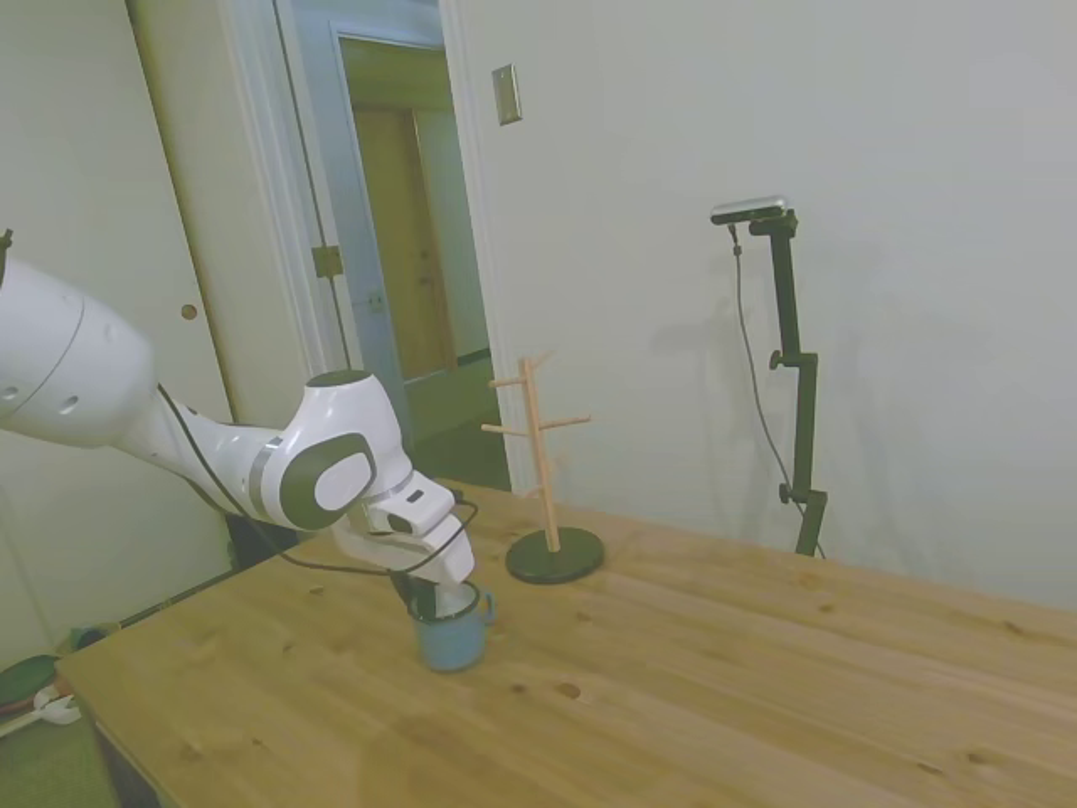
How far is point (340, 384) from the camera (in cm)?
67.3
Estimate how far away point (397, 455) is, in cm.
72.9
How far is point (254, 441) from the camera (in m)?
0.665
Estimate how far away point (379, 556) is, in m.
0.799
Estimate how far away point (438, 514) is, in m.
0.720
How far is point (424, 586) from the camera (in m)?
0.811
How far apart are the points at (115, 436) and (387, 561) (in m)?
0.369
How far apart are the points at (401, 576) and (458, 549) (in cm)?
11.8
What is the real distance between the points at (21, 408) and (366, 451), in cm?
28.9
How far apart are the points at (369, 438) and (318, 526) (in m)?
0.103
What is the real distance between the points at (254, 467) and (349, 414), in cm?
10.1
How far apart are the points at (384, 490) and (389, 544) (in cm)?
9.1
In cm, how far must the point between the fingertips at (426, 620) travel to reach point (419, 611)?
2.9
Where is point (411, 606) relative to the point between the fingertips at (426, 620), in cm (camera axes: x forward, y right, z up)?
-1.7, -1.6, 2.2
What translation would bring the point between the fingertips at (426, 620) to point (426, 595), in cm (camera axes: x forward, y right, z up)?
-2.9, 0.5, 4.1
